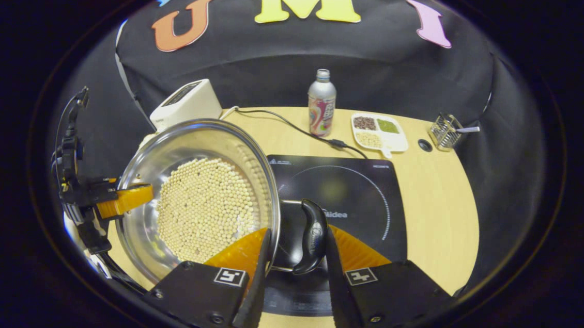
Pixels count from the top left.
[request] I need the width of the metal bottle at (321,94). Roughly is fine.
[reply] Approx. 6 cm.
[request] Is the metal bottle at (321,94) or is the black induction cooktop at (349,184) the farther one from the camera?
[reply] The metal bottle.
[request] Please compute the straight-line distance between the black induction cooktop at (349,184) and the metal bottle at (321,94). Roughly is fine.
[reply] Approx. 22 cm.
